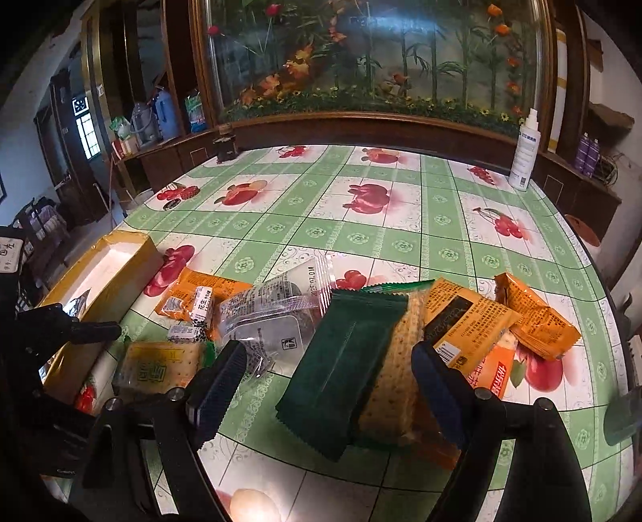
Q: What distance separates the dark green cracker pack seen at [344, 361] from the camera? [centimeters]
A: 12.7 cm or so.
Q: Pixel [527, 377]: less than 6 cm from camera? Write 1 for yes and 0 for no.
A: 0
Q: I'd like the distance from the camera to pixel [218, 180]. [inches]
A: Approximately 17.0 in.
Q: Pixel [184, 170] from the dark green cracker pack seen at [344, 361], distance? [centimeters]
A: 156.9 cm or so.
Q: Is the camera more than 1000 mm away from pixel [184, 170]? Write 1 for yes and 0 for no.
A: 1
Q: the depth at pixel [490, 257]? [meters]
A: It's 0.233 m away.
